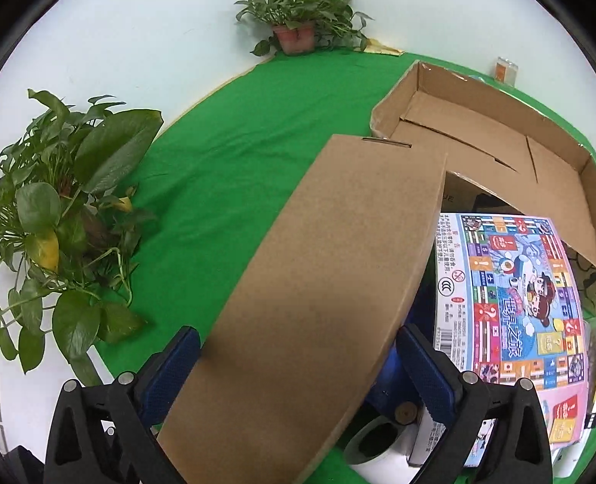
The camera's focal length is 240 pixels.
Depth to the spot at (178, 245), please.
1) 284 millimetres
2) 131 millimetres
1) 284 millimetres
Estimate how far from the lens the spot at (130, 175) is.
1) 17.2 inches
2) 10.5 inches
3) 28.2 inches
1) 17.2 inches
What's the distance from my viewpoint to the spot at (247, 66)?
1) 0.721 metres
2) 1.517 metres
1) 0.721 metres
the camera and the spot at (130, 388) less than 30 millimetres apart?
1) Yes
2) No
2) No
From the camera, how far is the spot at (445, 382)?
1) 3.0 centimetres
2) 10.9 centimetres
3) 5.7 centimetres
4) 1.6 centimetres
3) 5.7 centimetres
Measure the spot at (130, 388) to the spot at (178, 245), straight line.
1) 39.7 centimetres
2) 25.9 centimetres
2) 25.9 centimetres
